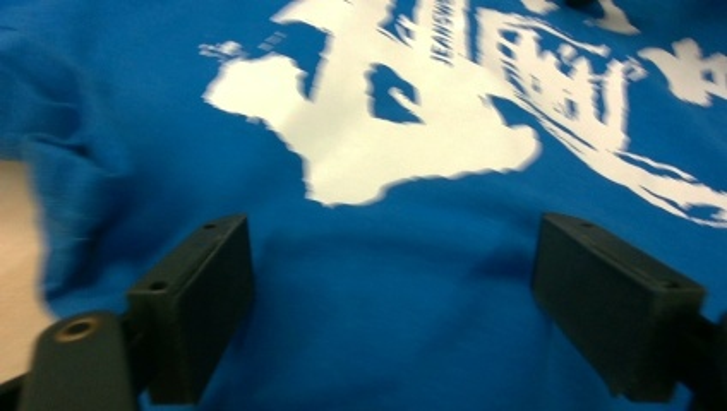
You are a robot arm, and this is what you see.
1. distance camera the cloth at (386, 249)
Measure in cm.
9.7 cm.
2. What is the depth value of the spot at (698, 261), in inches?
3.8 in.
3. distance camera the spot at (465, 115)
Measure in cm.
12.7 cm.
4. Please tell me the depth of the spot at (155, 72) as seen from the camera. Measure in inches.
5.1 in.
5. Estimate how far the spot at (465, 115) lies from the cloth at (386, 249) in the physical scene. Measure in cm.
5.9 cm.
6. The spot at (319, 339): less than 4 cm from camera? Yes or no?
No.
